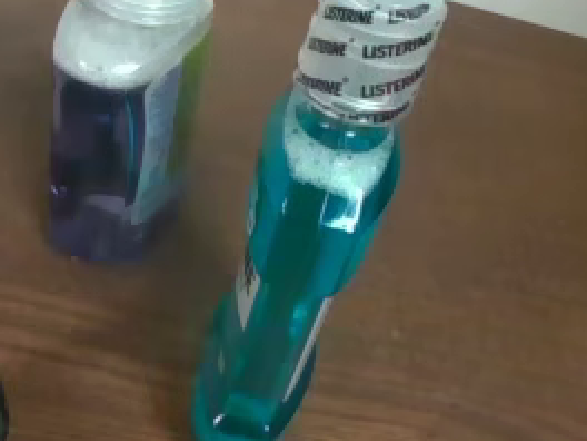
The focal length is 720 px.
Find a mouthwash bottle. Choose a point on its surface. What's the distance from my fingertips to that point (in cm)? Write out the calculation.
Where the fingertips would meet: pixel (348, 386), depth ~ 9.5 cm
Mouthwash bottle: pixel (327, 159), depth ~ 17.9 cm
Forward = object depth - fingertip depth = 17.9 - 9.5 = 8.4 cm
Right of the fingertips ~ -0.5 cm
Down from the fingertips ~ -2.5 cm
Total distance = sqrt(forward**2 + right**2 + down**2) = sqrt(8.4**2 + (-0.5)**2 + (-2.5)**2) = 8.8 cm
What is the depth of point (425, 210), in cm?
39.2
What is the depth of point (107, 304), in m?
0.289
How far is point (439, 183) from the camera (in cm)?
41.4
